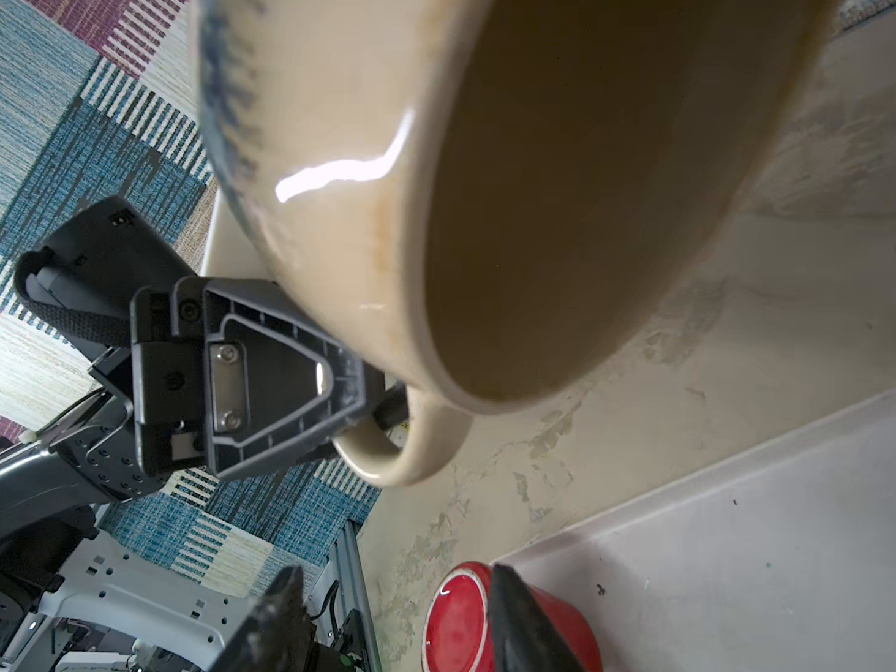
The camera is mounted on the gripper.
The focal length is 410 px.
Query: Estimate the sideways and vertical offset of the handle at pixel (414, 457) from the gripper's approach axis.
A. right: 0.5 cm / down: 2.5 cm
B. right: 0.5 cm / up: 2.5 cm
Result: B. right: 0.5 cm / up: 2.5 cm
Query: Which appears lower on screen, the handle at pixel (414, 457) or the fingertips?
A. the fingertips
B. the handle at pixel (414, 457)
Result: A. the fingertips
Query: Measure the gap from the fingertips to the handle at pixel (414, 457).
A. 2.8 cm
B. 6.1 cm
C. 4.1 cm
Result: A. 2.8 cm
